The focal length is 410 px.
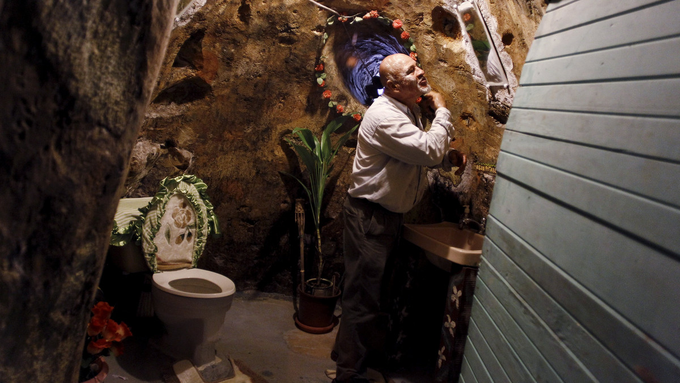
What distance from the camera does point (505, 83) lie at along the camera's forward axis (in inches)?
126

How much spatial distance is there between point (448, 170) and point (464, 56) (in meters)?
0.98

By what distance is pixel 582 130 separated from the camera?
1029mm

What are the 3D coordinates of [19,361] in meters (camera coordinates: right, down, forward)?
(-0.71, 0.38, 0.92)

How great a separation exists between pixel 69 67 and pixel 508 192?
126 cm

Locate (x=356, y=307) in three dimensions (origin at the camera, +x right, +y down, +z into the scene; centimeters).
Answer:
(10, 75, 268)

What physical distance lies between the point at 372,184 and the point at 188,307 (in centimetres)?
139

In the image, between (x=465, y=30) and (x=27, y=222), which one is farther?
(x=465, y=30)

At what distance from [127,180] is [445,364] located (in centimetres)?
262

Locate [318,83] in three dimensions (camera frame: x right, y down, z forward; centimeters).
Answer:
(-19, -98, 372)

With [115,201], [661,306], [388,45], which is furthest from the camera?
[388,45]

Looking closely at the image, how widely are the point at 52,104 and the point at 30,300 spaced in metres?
0.43

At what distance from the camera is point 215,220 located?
3121mm

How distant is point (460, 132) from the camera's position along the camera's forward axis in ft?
11.2

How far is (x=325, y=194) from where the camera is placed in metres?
3.88

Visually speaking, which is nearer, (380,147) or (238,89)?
(380,147)

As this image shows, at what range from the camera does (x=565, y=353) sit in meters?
0.97

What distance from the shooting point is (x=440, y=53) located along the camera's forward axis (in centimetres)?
346

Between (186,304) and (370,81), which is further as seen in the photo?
(370,81)

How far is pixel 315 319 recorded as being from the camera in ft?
11.6

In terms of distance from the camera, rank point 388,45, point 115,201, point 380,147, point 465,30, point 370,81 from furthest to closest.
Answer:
point 370,81, point 388,45, point 465,30, point 380,147, point 115,201

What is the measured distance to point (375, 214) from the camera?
266 cm

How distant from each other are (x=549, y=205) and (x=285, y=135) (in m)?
2.96
